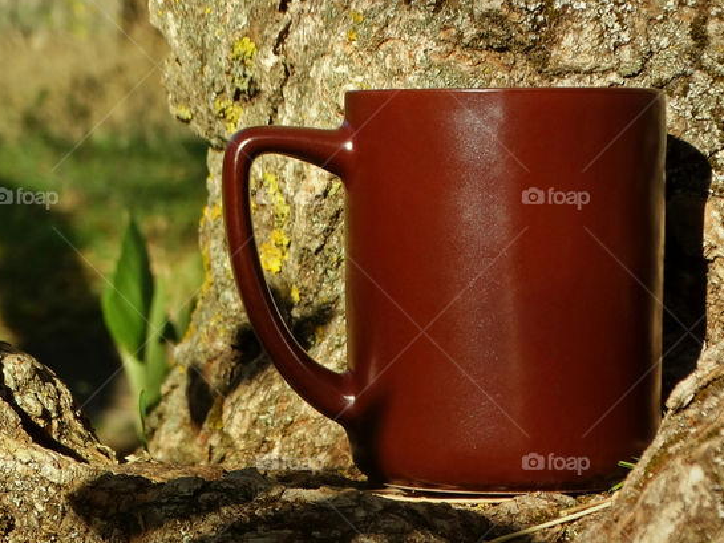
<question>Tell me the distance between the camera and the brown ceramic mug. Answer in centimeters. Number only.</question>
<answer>43.6</answer>
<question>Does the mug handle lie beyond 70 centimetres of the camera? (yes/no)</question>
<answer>no</answer>
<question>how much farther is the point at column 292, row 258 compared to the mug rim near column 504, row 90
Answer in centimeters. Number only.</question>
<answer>9.7</answer>
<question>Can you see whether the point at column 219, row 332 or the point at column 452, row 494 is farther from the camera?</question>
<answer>point at column 219, row 332</answer>
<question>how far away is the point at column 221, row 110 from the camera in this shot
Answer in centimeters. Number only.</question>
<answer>54.7</answer>
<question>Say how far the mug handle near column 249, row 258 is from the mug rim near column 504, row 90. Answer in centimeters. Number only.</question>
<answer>7.8</answer>
